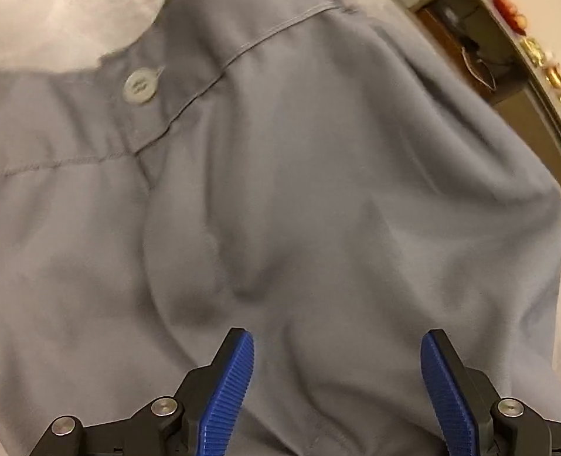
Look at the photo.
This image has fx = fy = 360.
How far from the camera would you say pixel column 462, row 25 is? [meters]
1.25 meters
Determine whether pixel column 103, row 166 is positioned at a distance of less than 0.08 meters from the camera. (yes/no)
no
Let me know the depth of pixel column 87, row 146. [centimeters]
15 centimeters
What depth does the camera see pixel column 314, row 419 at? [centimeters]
14 centimeters
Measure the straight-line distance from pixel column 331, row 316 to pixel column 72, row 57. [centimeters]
19 centimeters
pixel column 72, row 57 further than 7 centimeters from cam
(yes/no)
yes
